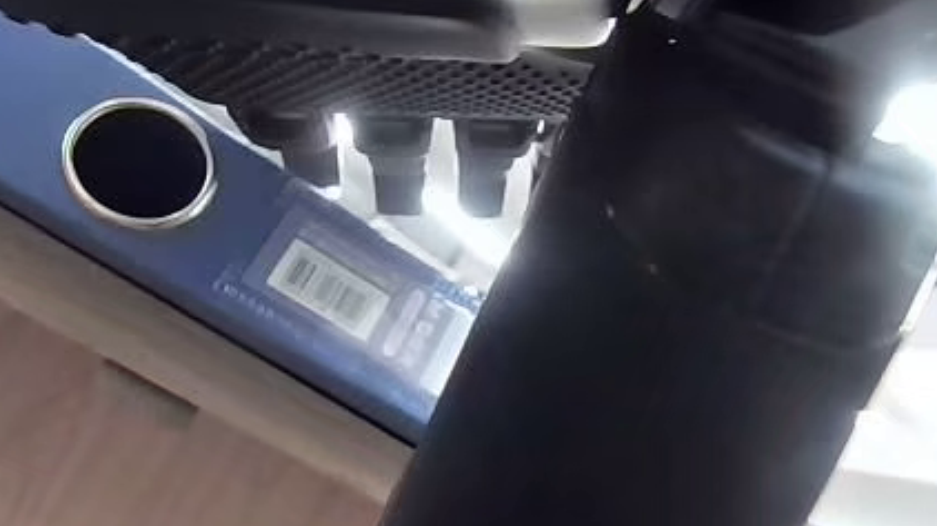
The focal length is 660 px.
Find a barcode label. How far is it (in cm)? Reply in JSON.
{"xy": [307, 274], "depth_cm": 14.0}
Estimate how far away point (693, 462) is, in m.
0.05
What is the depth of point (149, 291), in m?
0.13
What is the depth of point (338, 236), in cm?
14.5
